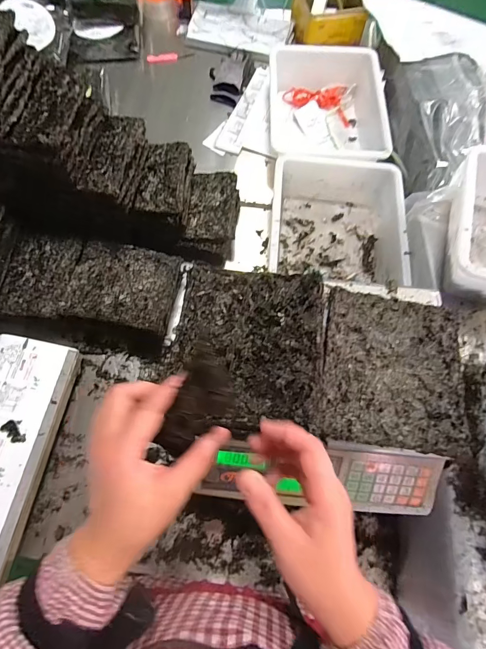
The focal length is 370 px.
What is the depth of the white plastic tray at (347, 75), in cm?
96.1
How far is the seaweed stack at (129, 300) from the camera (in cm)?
75.2
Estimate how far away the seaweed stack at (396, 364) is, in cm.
47.2
